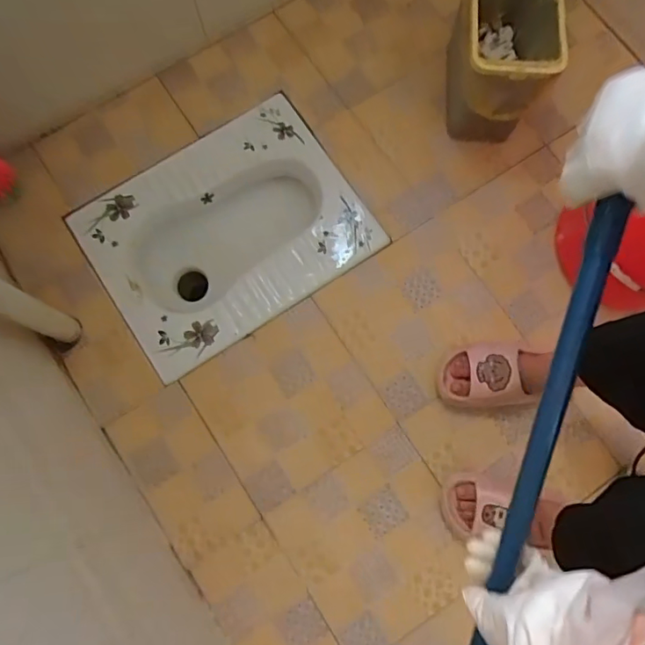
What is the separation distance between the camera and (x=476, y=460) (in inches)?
36.51

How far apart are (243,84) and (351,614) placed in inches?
39.63

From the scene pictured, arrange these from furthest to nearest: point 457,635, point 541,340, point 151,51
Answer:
point 151,51, point 541,340, point 457,635

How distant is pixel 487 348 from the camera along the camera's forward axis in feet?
3.219

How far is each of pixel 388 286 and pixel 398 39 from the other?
1.600 ft

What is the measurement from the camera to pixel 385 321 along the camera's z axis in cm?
99.7

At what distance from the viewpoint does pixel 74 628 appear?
0.518m

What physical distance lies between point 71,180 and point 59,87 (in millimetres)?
253

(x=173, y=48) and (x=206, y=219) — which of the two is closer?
(x=206, y=219)

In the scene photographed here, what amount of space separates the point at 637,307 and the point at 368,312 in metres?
0.467

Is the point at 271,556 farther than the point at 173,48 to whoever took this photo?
No

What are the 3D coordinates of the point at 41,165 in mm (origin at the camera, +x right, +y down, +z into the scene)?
(-542, -303, 1005)

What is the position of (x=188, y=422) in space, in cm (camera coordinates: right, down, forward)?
(-24.0, 17.9, 93.2)

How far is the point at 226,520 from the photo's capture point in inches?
35.80

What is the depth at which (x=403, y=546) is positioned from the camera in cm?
89.5

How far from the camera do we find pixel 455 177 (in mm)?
1035

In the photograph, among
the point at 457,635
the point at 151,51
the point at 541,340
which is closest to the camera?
the point at 457,635

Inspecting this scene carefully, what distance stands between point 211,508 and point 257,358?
0.895 feet

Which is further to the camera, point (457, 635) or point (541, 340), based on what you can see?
point (541, 340)

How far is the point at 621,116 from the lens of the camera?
34.5cm

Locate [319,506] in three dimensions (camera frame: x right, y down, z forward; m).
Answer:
(-0.005, 0.323, 0.914)

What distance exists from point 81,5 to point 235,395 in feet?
2.544

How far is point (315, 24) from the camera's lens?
3.343 ft
